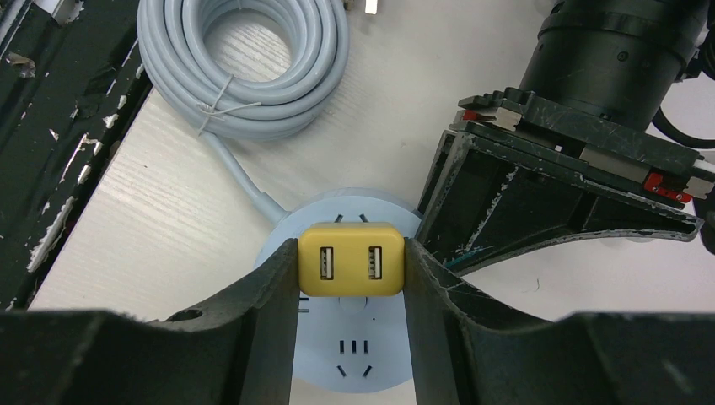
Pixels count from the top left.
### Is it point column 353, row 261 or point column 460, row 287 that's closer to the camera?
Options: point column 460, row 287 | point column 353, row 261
point column 460, row 287

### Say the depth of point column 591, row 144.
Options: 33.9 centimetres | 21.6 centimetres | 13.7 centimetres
13.7 centimetres

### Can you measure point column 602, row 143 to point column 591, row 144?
0.4 centimetres

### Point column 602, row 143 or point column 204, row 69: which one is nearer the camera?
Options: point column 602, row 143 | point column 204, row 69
point column 602, row 143

